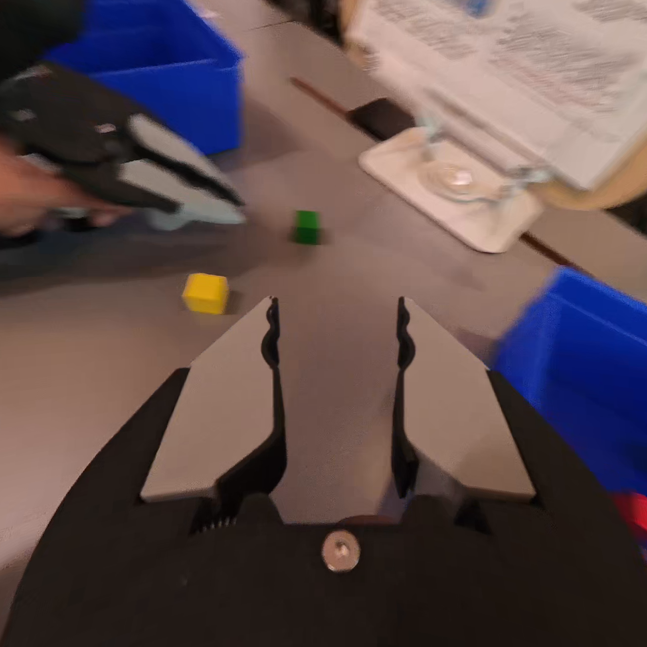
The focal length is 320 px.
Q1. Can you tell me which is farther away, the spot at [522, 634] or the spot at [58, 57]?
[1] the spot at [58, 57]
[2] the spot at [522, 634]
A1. 1

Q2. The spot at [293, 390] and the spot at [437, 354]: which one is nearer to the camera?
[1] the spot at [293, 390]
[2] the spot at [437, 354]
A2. 2

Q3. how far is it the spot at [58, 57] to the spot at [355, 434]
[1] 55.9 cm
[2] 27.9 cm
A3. 1

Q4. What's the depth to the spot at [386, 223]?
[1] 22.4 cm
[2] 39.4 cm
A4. 2

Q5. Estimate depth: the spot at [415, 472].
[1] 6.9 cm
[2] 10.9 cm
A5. 1

